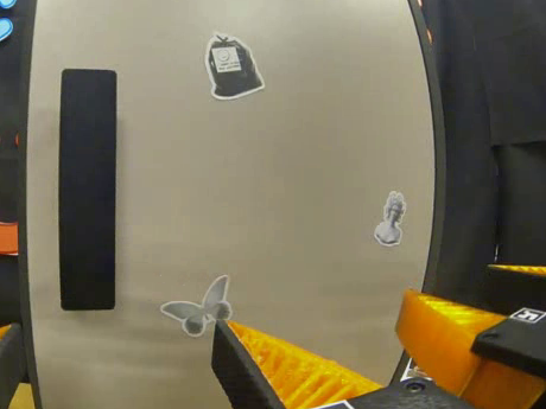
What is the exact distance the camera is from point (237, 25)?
258 mm

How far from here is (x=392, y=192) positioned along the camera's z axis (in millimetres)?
317

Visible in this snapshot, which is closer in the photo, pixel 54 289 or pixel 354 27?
pixel 54 289

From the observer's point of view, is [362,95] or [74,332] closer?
[74,332]

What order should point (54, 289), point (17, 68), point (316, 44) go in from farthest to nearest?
point (17, 68), point (316, 44), point (54, 289)

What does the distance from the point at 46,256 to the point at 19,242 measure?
22 mm

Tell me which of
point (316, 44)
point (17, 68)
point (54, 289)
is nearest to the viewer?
point (54, 289)

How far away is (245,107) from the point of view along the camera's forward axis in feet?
0.87

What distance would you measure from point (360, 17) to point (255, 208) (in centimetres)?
21.3

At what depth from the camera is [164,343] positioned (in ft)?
0.84

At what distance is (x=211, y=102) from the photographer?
255 millimetres

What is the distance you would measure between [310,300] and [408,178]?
0.463 feet

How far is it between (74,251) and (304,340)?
0.658 ft

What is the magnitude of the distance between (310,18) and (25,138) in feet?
0.81

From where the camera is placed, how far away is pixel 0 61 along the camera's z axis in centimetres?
55.4

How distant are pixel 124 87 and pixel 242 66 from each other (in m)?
0.09

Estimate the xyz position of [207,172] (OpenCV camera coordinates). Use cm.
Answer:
(-4.5, -2.5, 25.8)

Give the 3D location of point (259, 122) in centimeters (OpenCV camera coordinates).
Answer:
(-0.8, -6.6, 26.9)

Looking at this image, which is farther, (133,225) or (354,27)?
(354,27)

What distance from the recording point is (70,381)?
0.768ft

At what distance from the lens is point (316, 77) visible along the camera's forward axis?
0.28m

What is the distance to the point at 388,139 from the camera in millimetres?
312

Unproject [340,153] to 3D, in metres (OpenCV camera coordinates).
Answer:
(0.054, -0.043, 0.295)
